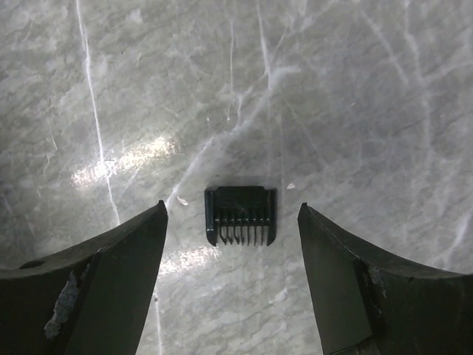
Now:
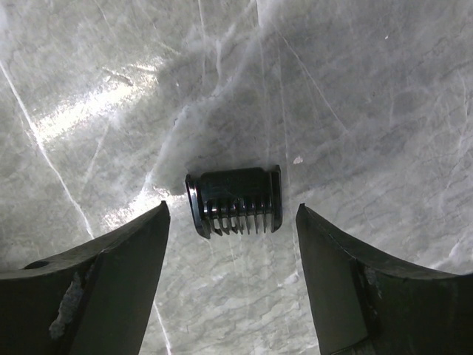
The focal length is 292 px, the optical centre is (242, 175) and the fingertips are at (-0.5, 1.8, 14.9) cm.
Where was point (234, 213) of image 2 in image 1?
[239, 223]
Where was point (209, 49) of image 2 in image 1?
[234, 100]
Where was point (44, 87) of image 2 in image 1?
[116, 114]
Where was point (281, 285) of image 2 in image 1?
[271, 301]
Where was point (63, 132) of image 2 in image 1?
[121, 146]
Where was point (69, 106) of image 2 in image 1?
[130, 129]
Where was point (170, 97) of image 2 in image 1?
[202, 130]
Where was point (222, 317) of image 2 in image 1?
[216, 333]
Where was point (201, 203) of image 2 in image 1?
[214, 211]
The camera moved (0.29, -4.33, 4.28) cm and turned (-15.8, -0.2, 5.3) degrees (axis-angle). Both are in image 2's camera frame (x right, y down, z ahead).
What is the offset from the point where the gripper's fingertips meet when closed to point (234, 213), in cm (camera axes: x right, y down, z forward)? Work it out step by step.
Match in image 1: (239, 223)
Lens distortion: small
Corrected for the turn = (239, 223) rotated by (15.8, 0.2, -5.3) degrees = (241, 142)
Parallax in y = 142 - 213 = -71 px
Pixels from centre = 142 - 175 = -33 px
Depth = (focal length · move down - pixels from centre · move ahead) / parallax = (292 · (-4.33) - (-33) · 4.28) / (-71) = (-1264.36 - (-141.24)) / (-71) = -1123.12 / (-71) = 15.8 cm
Right of the camera = (x - centre x) · depth / focal length = (234 - 242) · 15.8 / 292 = -0.4 cm
Down from the camera = (y - centre y) · depth / focal length = (213 - 175) · 15.8 / 292 = 2.1 cm
Offset = (right, down, depth) - fingertips = (-0.4, 2.1, 15.8) - (-0.5, 1.8, 14.9) = (0.1, 0.3, 0.9) cm
Is that point where the fingertips would close? yes
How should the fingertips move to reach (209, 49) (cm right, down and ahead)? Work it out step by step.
Match in image 1: (234, 100)
Lens distortion: small
Corrected for the turn = (234, 100) rotated by (15.8, 0.2, -5.3) degrees = (222, 6)
Parallax in y = 6 - 49 = -43 px
Pixels from centre = 6 - 175 = -169 px
Depth = (focal length · move down - pixels from centre · move ahead) / parallax = (292 · (-4.33) - (-169) · 4.28) / (-43) = (-1264.36 - (-723.32)) / (-43) = -541.04 / (-43) = 12.6 cm
Right of the camera = (x - centre x) · depth / focal length = (209 - 242) · 12.6 / 292 = -1.4 cm
Down from the camera = (y - centre y) · depth / focal length = (49 - 175) · 12.6 / 292 = -5.4 cm
Offset = (right, down, depth) - fingertips = (-1.4, -5.4, 12.6) - (-0.5, 1.8, 14.9) = (-0.9, -7.2, -2.3) cm
Is that point where the fingertips would close? no
